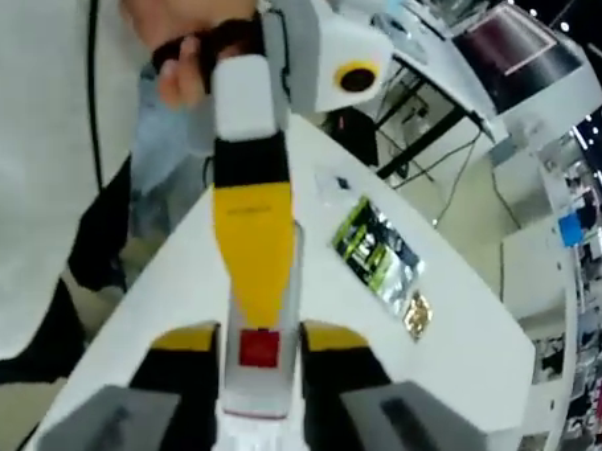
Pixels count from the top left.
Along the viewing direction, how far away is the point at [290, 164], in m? approx. 0.362 metres
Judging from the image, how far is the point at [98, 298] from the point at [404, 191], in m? approx. 1.823 metres
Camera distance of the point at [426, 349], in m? approx. 0.374 metres
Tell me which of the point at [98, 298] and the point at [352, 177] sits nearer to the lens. the point at [352, 177]
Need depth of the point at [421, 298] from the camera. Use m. approx. 0.402 metres
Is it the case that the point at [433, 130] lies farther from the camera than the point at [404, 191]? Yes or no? no
